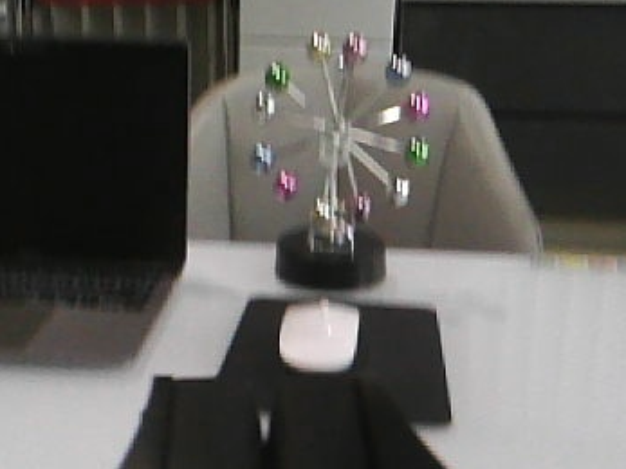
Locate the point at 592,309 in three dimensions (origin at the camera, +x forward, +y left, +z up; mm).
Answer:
(789, -239, -64)

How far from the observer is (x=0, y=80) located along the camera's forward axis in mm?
825

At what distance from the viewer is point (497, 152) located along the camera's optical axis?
102.4 cm

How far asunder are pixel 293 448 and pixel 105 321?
62.2cm

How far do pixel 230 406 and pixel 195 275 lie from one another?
0.742m

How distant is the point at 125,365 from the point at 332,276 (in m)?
0.234

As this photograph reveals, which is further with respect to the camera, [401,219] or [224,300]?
[401,219]

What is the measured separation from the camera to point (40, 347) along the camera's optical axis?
2.145 ft

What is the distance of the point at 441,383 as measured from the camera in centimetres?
63.7

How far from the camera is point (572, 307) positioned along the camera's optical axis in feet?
2.598

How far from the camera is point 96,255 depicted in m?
0.842

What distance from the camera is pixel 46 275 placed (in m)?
0.800

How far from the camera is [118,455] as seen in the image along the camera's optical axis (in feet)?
1.744

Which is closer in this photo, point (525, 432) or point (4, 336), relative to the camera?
point (525, 432)

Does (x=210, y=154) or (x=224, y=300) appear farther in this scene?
(x=210, y=154)

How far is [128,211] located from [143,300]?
121 millimetres

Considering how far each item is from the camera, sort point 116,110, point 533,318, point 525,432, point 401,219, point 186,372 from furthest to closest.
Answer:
point 401,219, point 116,110, point 533,318, point 186,372, point 525,432

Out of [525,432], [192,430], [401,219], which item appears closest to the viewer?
[192,430]

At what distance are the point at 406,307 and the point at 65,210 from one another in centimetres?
33.5

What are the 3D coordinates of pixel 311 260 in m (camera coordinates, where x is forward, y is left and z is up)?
(0.807, 0.002, -0.024)

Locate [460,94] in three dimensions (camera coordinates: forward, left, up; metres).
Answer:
(1.077, -0.177, 0.168)

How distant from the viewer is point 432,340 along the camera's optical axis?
27.96 inches

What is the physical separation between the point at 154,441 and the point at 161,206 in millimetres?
743
